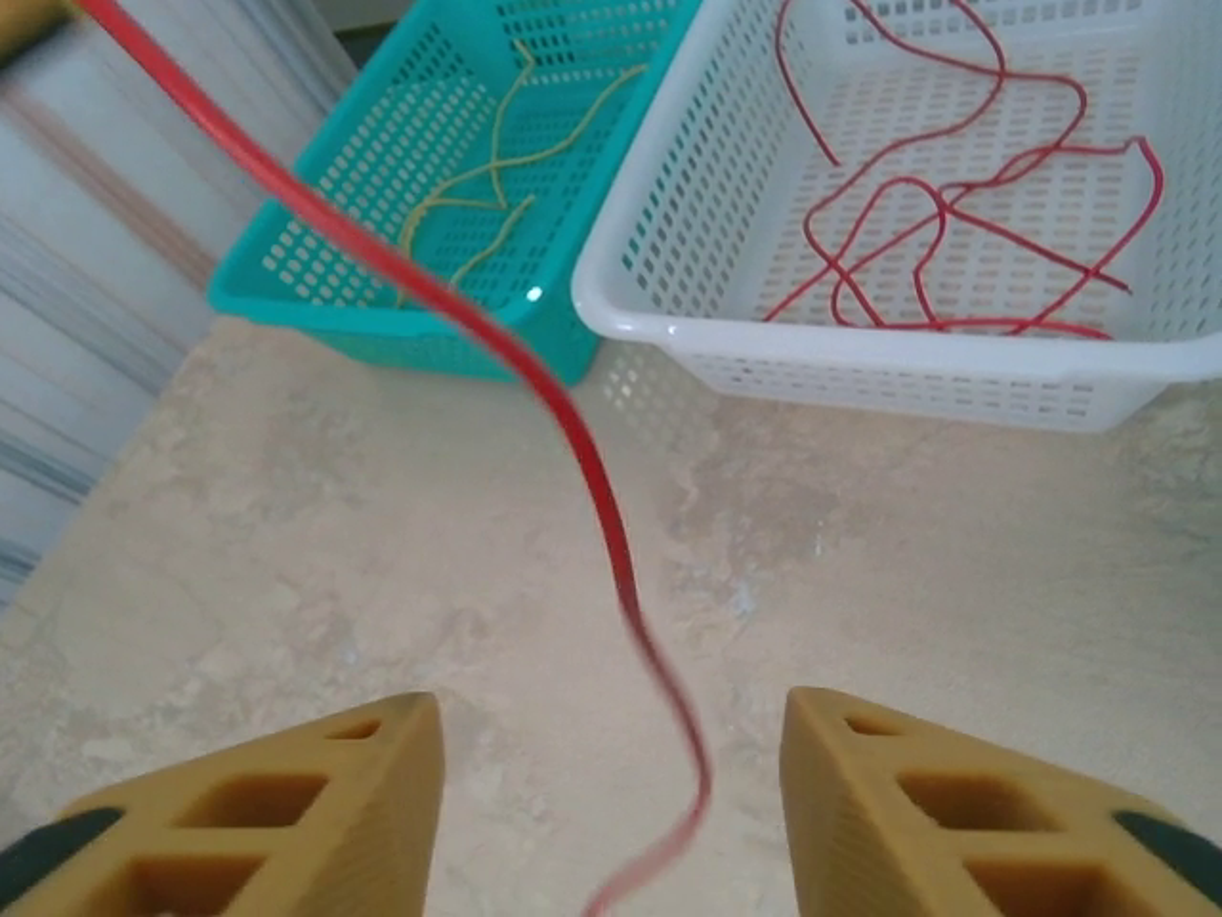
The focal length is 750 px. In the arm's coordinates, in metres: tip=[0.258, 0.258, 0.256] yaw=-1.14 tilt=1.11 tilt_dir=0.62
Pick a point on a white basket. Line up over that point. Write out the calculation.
White basket: at (694, 249)
Going straight down, the gripper lands at: (852, 890)
Error right in the image ≈ -0.022 m
Error up in the image ≈ 0.296 m
Image right, in the arm's axes = (cos(yaw), sin(yaw)) = (cos(-1.14), sin(-1.14)) = (0.418, -0.909)
Image up, in the arm's axes = (-sin(yaw), cos(yaw)) = (0.909, 0.418)
Move = error right × image right + error up × image up = -0.022 × (0.418, -0.909) + 0.296 × (0.909, 0.418) = (0.260, 0.144) m
Goal = tip + move = (0.258, 0.258) + (0.260, 0.144) = (0.518, 0.402) m
Length of the move = √(0.260² + 0.144²) = 0.297 m
Lined up before moving (within 0.02 m)? 0.297 ≥ 0.02, so no
